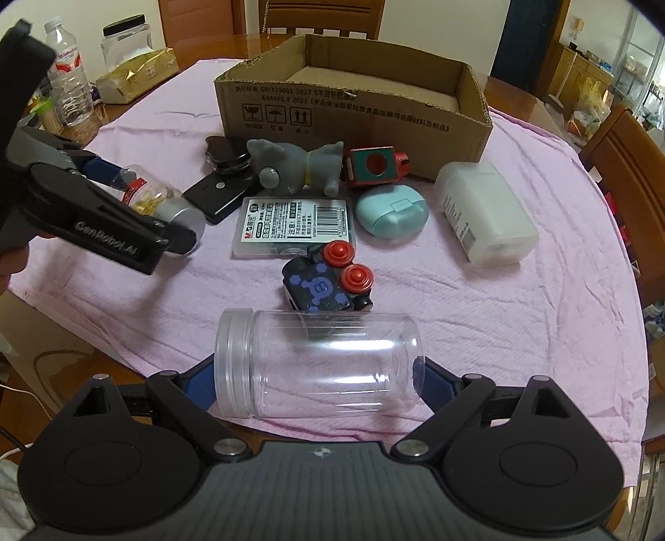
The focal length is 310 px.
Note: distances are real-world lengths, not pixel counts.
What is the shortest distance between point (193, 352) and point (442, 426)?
160 mm

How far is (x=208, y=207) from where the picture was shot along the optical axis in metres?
0.23

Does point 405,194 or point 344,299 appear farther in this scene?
point 405,194

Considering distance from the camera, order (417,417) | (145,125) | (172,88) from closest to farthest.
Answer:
1. (417,417)
2. (145,125)
3. (172,88)

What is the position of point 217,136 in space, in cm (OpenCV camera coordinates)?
(-11.6, -16.7, 30.4)

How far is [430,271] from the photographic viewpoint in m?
0.22

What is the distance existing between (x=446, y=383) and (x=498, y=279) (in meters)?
0.15

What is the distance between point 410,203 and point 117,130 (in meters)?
0.40

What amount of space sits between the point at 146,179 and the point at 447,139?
0.24 metres

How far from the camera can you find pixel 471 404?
72 millimetres

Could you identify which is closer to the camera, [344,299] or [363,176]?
[344,299]

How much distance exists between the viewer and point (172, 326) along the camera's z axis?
188mm

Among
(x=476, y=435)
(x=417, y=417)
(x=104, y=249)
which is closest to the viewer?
(x=476, y=435)

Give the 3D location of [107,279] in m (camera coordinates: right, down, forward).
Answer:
(-0.171, -0.005, 0.204)

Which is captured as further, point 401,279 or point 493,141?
point 493,141

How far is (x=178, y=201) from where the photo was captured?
0.19 m

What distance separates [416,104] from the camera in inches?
8.15

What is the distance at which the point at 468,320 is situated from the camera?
0.20 metres

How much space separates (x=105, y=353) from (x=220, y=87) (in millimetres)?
245

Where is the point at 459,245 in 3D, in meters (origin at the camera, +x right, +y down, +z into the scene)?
(0.113, -0.033, 0.234)

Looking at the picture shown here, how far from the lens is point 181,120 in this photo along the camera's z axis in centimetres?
32.8

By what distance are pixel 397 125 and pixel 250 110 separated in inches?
5.33

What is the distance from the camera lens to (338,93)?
0.22m
